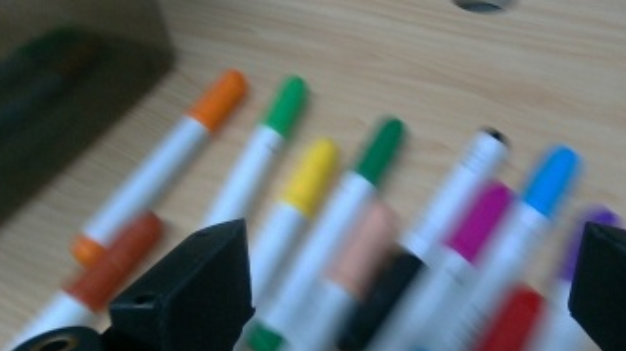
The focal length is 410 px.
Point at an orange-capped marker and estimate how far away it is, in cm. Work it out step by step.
Location: (147, 183)
Opposite edges: (77, 260), (243, 77)
Size in the image = √((243 − 77)² + (260 − 77)²) = 247 px
Real size ≈ 13.1 cm
Depth = focal length × real size ÷ size in the image = 410 × 13.1 ÷ 247 = 21.7 cm
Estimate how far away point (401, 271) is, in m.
0.165
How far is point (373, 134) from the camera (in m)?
0.212
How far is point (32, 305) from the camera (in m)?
0.178
